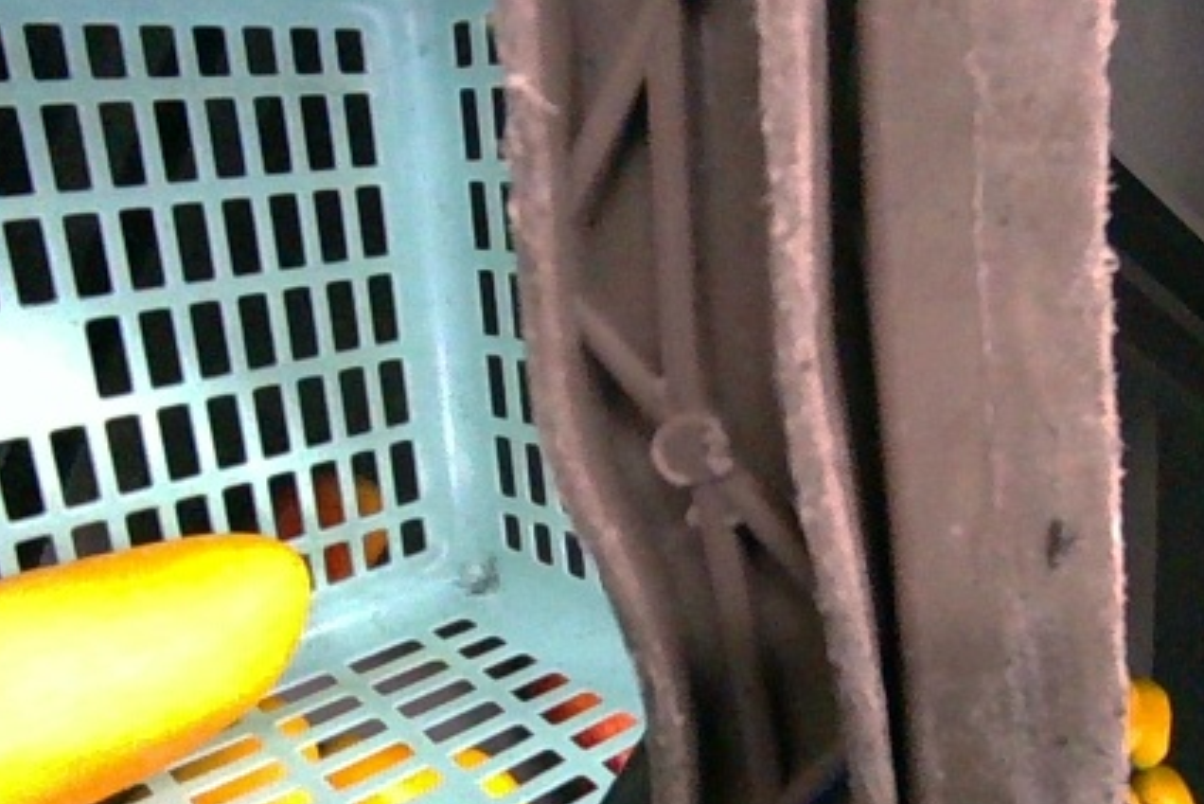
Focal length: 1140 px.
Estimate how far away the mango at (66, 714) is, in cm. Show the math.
Physical size ≈ 5.8 cm
Edges: (20, 575), (95, 802)
Apparent size = √((95 - 20)² + (802 - 575)²) = 239 px
Depth = focal length × physical size / apparent size = 1140 × 5.8 / 239 = 27.7 cm
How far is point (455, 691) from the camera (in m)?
0.33
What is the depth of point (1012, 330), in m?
0.07
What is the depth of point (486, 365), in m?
0.36
